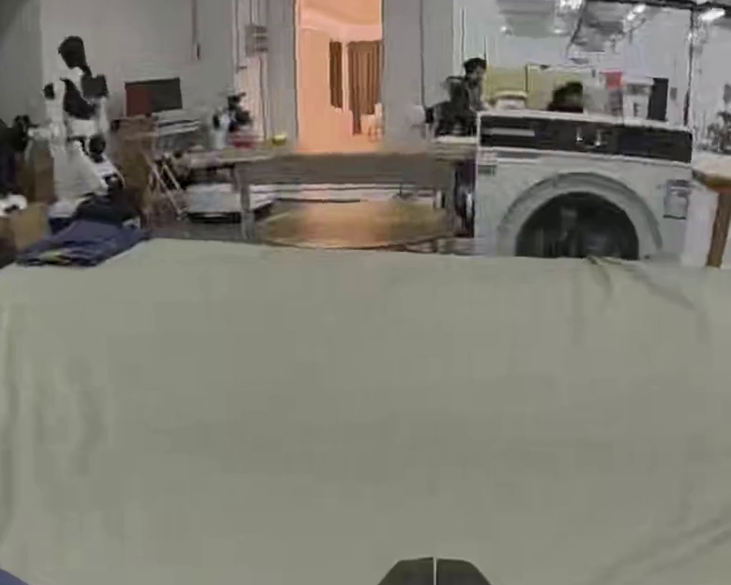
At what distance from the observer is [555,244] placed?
4.641ft

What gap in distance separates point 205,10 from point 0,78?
2462 millimetres

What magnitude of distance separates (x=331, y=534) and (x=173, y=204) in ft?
15.50

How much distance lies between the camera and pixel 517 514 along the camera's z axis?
0.38 meters

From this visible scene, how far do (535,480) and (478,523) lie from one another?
0.07 meters

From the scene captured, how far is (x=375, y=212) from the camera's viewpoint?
2132 millimetres

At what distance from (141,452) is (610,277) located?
2.582 feet

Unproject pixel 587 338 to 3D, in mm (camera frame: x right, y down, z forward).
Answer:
(289, 58, 652)

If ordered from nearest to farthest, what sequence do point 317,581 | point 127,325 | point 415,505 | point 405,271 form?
1. point 317,581
2. point 415,505
3. point 127,325
4. point 405,271

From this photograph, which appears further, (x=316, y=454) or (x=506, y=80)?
(x=506, y=80)

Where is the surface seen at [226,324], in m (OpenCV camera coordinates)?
(-0.201, 0.044, 0.755)

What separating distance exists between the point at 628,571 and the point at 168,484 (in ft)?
1.24

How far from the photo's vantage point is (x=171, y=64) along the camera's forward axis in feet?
18.79

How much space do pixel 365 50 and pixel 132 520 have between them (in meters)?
6.96

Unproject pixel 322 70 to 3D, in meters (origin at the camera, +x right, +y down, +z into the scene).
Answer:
(-0.621, -2.933, 6.736)

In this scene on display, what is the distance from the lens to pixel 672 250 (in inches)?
50.62

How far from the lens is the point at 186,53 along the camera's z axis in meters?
5.91

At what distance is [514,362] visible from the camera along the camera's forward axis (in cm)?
60.4

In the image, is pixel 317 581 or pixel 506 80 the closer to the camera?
pixel 317 581

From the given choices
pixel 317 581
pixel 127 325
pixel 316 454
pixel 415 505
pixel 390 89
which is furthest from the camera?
pixel 390 89

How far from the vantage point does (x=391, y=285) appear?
2.915ft

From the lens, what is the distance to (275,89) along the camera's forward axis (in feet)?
21.31
